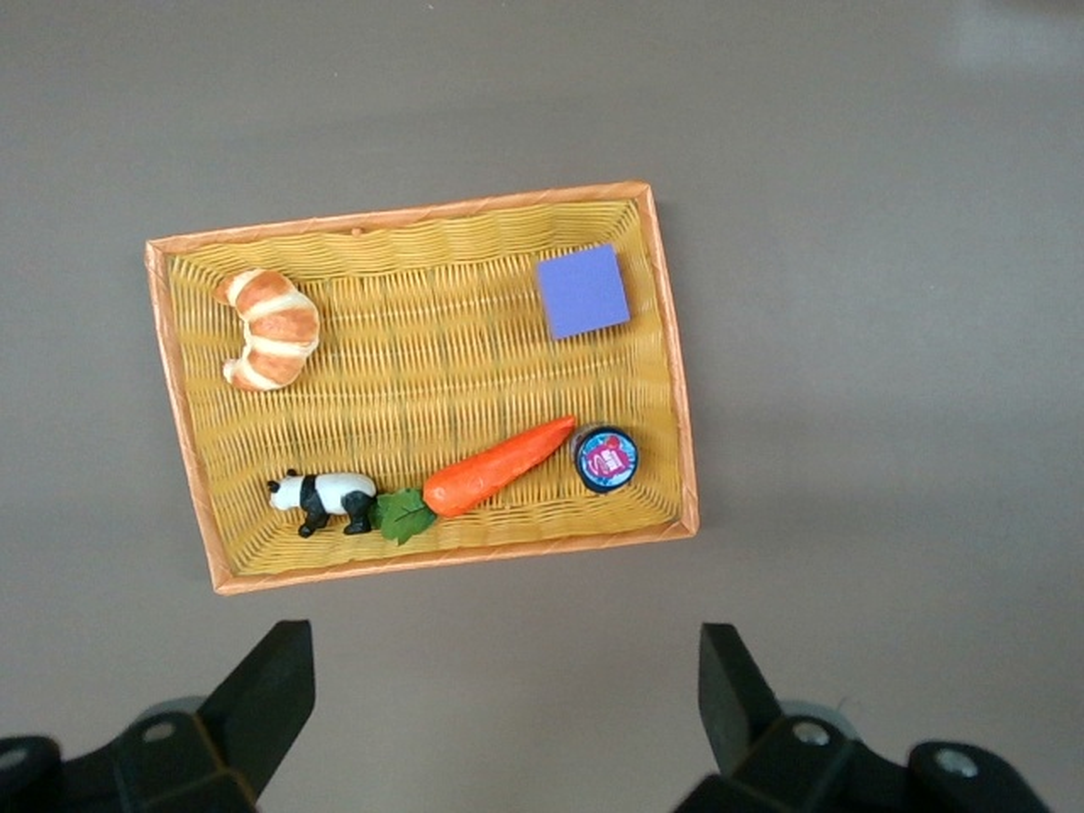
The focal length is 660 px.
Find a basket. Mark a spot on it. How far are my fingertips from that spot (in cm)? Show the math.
Where the fingertips would meet: pixel (506, 661), depth ≈ 16.4 cm
Basket: pixel (437, 363), depth ≈ 56.9 cm
Forward = object depth − fingertip depth = 56.9 − 16.4 = 40.5 cm
Right of the fingertips ≈ -8.5 cm
Down from the fingertips ≈ -10.6 cm
Total distance = √(forward² + right² + down²) = √(40.5² + (-8.5)² + (-10.6)²) = 42.7 cm
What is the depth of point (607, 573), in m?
0.594
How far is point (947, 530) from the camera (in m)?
0.599
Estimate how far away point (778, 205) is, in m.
0.571
